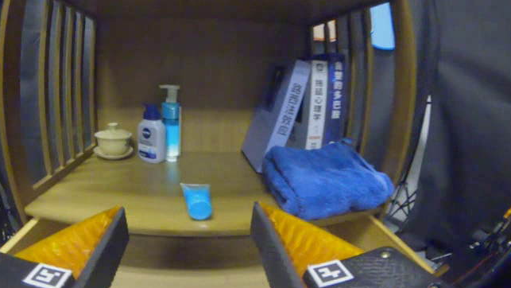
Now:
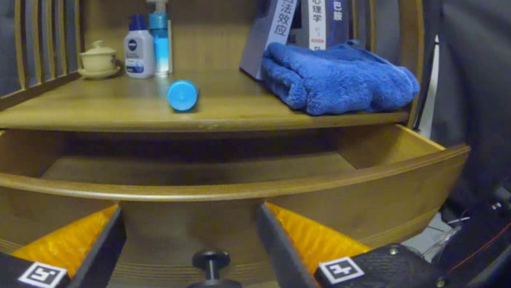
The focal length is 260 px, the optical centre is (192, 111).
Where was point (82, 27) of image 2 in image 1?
[96, 103]
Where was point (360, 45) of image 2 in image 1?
[351, 141]
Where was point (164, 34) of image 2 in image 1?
[175, 122]
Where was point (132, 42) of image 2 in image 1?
[146, 130]
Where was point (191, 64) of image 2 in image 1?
[197, 146]
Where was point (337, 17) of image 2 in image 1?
[335, 115]
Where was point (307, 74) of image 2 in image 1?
[301, 194]
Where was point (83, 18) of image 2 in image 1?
[97, 94]
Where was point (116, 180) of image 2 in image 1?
[135, 258]
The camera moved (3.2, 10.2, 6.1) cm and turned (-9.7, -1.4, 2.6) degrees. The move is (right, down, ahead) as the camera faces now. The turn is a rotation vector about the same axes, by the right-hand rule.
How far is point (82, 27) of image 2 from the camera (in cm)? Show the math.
Same point in image 1: (96, 103)
Lens distortion: too large to triangulate
Depth ≈ 53.3 cm
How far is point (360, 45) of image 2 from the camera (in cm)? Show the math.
Same point in image 1: (351, 141)
Lens distortion: too large to triangulate
Depth ≈ 33.8 cm
